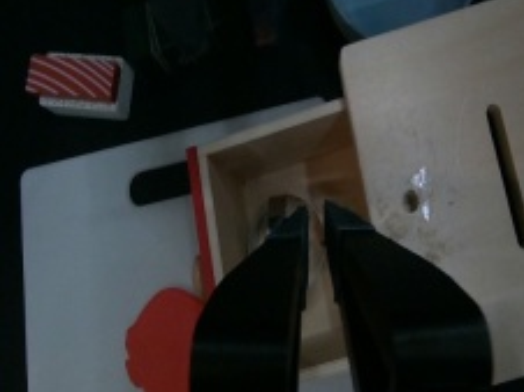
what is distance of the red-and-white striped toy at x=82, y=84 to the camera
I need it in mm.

293 millimeters.

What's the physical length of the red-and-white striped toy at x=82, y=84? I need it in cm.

8 centimeters.

